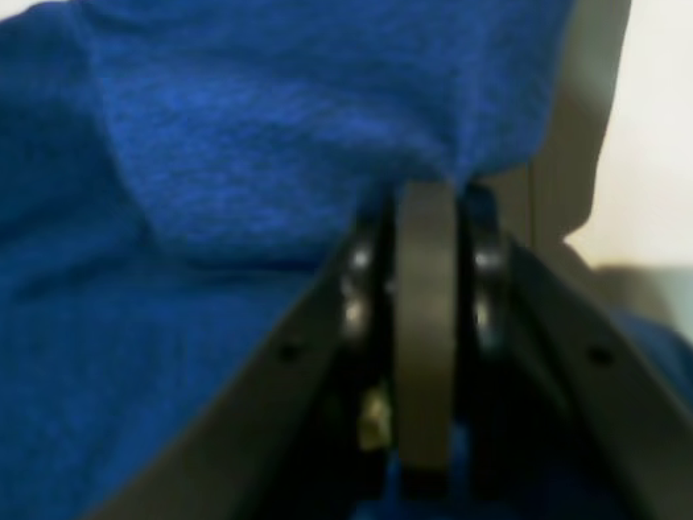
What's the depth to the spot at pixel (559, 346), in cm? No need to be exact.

8 cm

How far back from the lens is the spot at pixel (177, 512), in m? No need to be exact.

0.06 m

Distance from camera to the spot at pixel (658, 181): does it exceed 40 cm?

No

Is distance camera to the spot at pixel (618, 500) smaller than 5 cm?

No

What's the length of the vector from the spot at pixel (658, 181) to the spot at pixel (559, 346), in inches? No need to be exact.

5 in

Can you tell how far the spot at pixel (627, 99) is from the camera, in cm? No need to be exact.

19 cm

